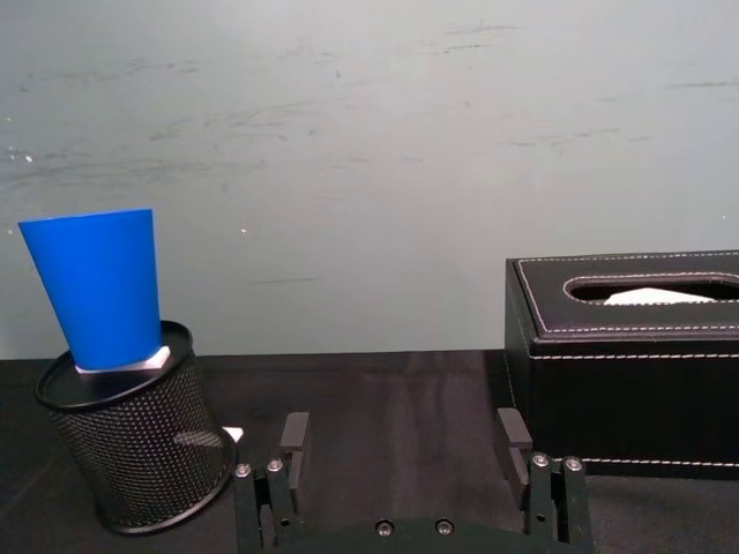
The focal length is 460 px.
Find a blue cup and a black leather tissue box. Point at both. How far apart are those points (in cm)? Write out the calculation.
Blue cup: pixel (98, 290), depth ≈ 22.6 cm
Black leather tissue box: pixel (631, 357), depth ≈ 24.0 cm
Gap in the image plane ≈ 27.7 cm
Depth gap = 24.0 - 22.6 = 1.4 cm
Total distance = √(gap in the image plane² + depth gap²) = √(27.7² + 1.4²) = 27.7 cm
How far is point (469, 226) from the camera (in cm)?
67.6
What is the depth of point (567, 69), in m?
0.58
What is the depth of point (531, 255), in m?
0.69
